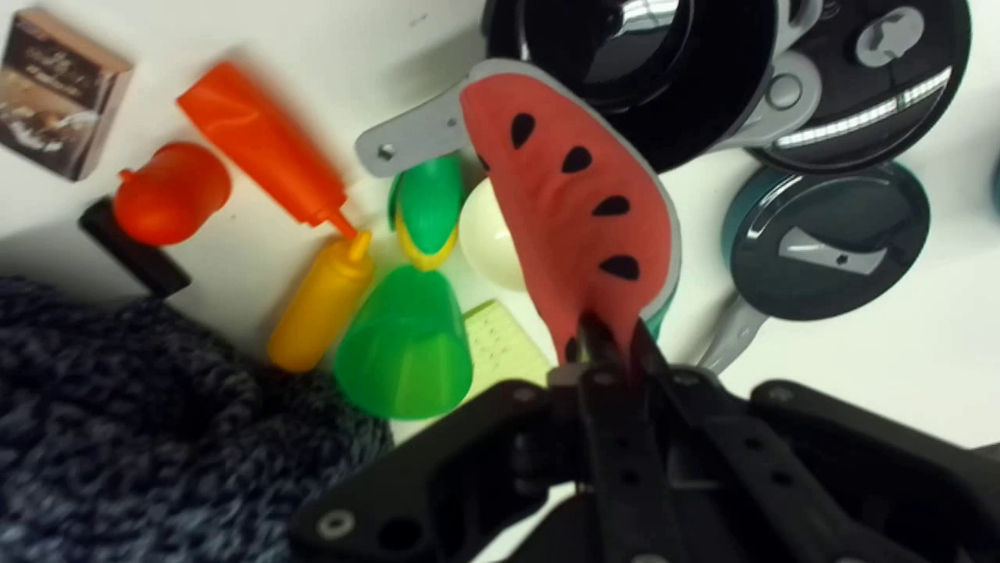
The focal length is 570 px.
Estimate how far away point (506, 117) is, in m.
0.190
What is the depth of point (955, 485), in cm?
9.3
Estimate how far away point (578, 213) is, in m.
0.181
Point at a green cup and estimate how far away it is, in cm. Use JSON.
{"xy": [407, 344], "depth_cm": 38.1}
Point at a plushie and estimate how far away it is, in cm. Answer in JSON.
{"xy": [586, 188], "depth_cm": 18.2}
